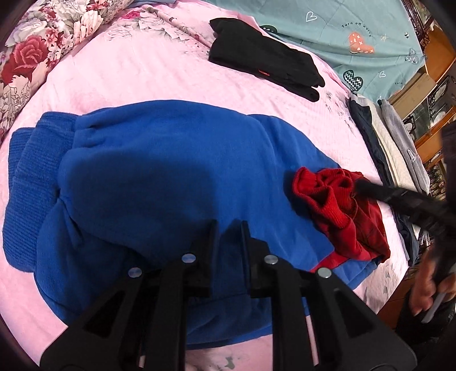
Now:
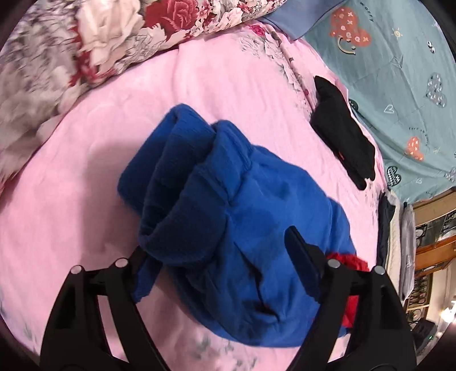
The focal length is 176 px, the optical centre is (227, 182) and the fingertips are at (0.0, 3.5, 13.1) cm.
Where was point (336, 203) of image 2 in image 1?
[268, 118]
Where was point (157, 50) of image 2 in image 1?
[29, 91]
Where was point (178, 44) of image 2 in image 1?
[47, 75]
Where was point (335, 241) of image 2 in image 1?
[289, 161]
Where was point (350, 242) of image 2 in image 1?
[322, 157]
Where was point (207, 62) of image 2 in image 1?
[74, 71]
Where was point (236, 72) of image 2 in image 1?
[103, 61]
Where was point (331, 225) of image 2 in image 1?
[272, 145]
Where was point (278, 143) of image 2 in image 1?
[160, 92]
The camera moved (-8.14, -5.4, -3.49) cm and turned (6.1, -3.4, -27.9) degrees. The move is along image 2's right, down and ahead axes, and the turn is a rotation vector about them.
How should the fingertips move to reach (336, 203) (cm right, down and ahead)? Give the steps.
In image 1: (268, 118)
Lens distortion: too large to triangulate
Depth: about 22.5 cm
Right of the camera: about 16.1 cm
Down from the camera: about 3.2 cm
Offset = (right, down, depth) - fingertips = (16.1, 3.2, 22.5) - (0.0, 3.5, 13.1) = (16.1, -0.3, 9.4) cm
Between the fingers? no
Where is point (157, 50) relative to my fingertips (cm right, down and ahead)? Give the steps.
In image 1: (29, 91)
Lens distortion: too large to triangulate
Depth: about 14.1 cm
Right of the camera: about -7.7 cm
Down from the camera: about -14.5 cm
Offset = (right, down, depth) - fingertips = (-7.7, -14.5, 14.1) - (0.0, 3.5, 13.1) = (-7.7, -18.0, 1.0) cm
Between the fingers? no
